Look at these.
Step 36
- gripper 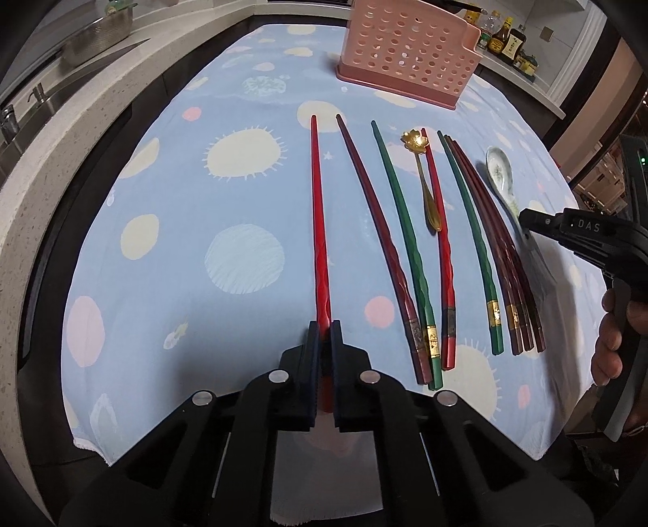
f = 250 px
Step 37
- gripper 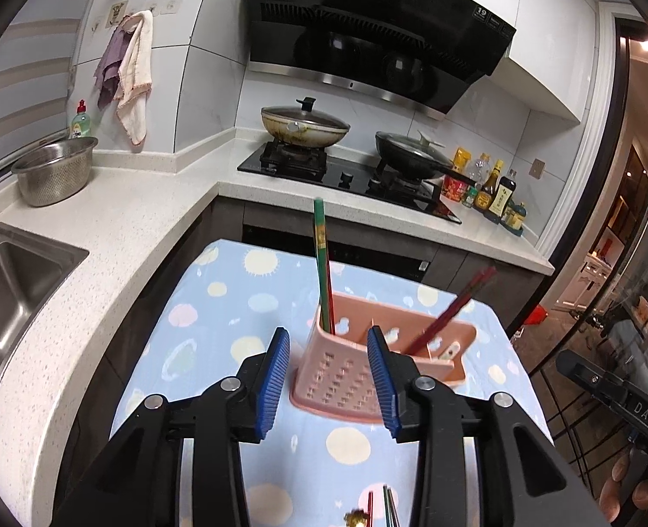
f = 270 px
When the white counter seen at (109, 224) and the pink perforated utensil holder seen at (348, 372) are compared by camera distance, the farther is the white counter.
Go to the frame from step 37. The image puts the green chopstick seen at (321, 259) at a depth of 22.0 cm.
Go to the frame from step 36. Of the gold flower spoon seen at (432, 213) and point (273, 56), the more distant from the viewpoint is point (273, 56).
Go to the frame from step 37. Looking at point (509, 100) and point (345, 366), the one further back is point (509, 100).
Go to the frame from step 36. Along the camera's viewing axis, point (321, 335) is 12.4 cm out.
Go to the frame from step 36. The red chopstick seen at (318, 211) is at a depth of 16.3 cm.
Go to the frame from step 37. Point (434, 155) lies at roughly 83.9 cm from the camera.
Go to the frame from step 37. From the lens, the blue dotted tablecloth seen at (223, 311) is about 37.4 cm away.
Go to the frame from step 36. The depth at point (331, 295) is 14.0 cm.
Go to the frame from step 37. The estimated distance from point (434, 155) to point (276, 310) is 78.6 cm.
